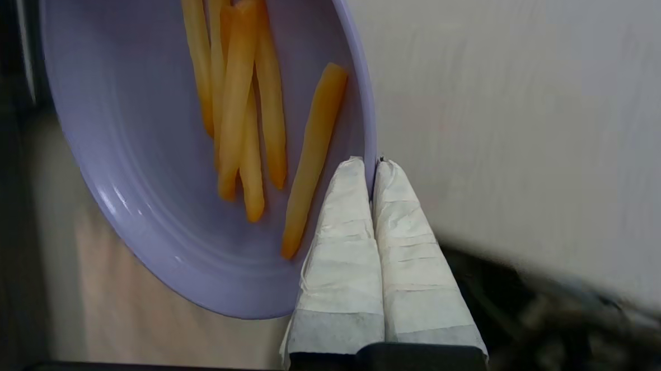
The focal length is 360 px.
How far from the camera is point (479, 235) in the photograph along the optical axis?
272 mm

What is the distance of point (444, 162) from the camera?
10.32 inches

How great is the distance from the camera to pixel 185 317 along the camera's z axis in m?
0.386

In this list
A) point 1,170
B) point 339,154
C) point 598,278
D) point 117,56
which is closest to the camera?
point 339,154

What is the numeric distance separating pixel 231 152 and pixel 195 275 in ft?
0.253

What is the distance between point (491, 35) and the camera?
0.736 ft

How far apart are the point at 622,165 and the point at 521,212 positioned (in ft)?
0.217

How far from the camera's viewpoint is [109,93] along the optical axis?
0.205 meters

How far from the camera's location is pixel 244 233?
198 mm

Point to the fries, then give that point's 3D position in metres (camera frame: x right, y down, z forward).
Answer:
(242, 100), at (-0.040, -0.039, 0.164)

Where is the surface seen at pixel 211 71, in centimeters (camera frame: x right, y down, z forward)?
(-5.7, -5.4, 17.3)

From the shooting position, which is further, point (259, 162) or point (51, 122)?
point (51, 122)

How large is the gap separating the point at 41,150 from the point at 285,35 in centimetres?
32.9

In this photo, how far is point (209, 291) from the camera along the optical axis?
19.6 cm

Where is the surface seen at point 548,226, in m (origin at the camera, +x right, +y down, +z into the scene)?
(0.156, 0.029, 0.255)

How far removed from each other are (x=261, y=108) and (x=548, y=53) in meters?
0.176

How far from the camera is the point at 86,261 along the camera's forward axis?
393 millimetres

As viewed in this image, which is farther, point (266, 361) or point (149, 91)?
point (266, 361)
